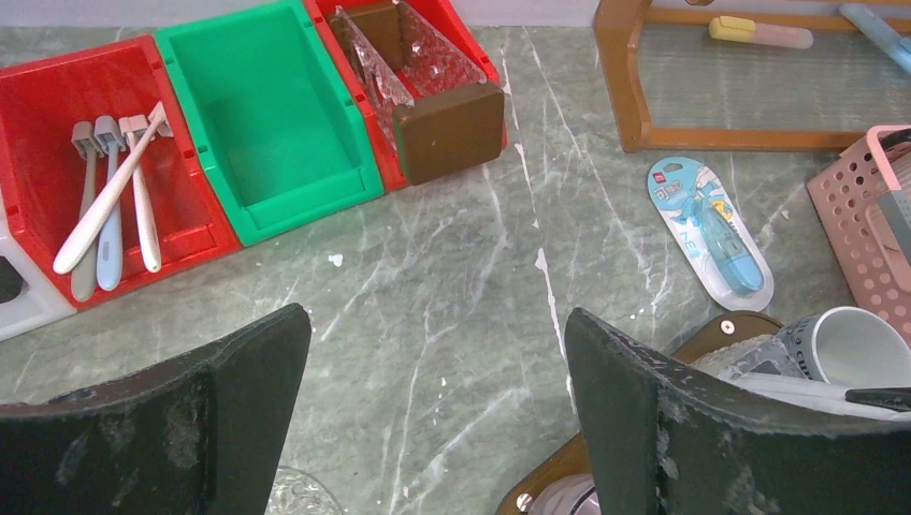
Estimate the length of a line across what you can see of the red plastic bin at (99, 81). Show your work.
Actual span ≈ 18.5 cm
Opposite edges: (56, 56), (143, 285)
Apparent span = √((143 − 56)² + (285 − 56)²) = 245 px
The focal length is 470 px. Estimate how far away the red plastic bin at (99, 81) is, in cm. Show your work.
Depth = focal length × actual span / apparent span = 470 × 18.5 / 245 = 35.5 cm
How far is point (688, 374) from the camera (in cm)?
9.0
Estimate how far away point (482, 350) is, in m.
0.376
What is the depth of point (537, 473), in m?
0.322
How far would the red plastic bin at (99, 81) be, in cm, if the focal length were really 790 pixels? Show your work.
Depth = focal length × actual span / apparent span = 790 × 18.5 / 245 = 59.7 cm
